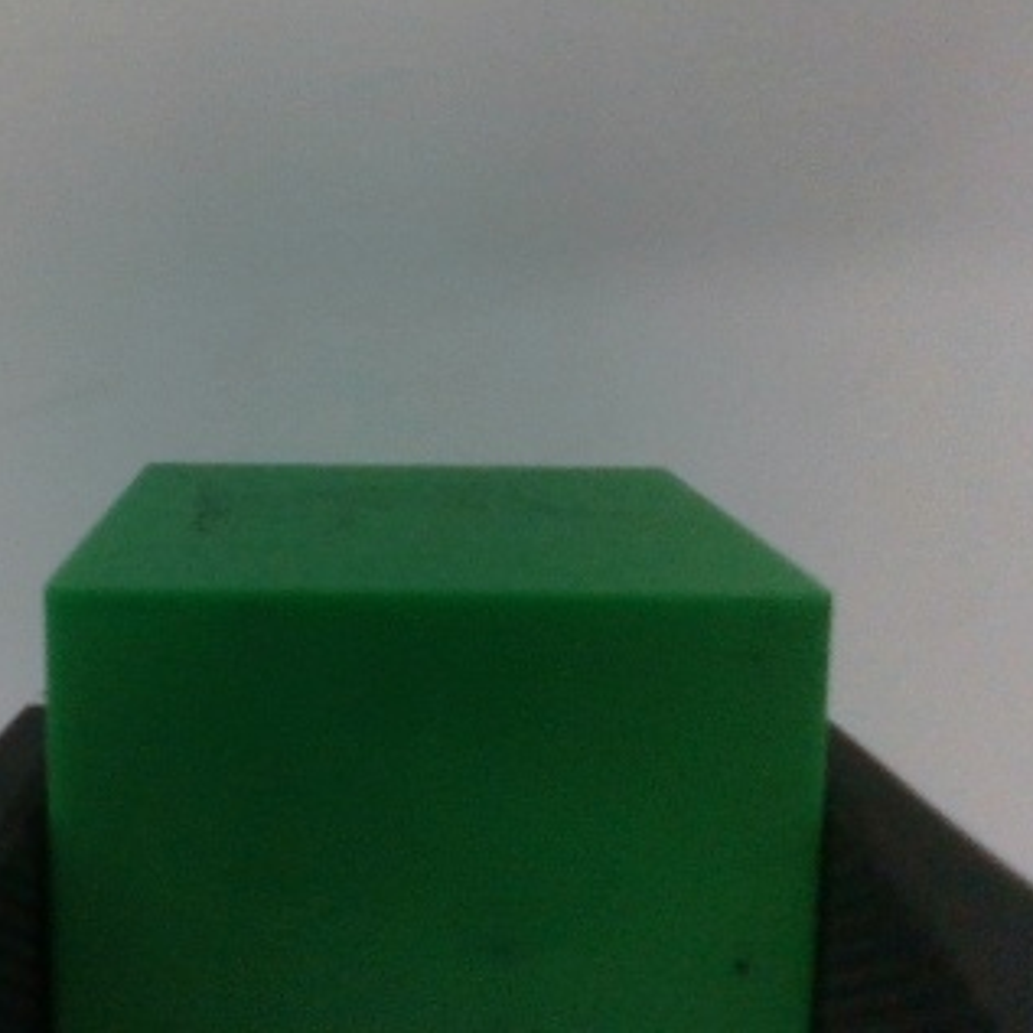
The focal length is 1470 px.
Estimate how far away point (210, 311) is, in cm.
19.9
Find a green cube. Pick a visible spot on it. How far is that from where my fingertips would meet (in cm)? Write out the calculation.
Where the fingertips would meet: pixel (401, 851), depth ~ 11.9 cm
Green cube: pixel (438, 685), depth ~ 9.6 cm
Forward = object depth - fingertip depth = 9.6 - 11.9 = -2.3 cm
Right of the fingertips ~ 0.1 cm
Down from the fingertips ~ -1.7 cm
Straight-line distance = sqrt(forward**2 + right**2 + down**2) = sqrt((-2.3)**2 + 0.1**2 + (-1.7)**2) = 2.9 cm
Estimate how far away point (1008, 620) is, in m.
0.21
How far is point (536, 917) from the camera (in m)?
0.10
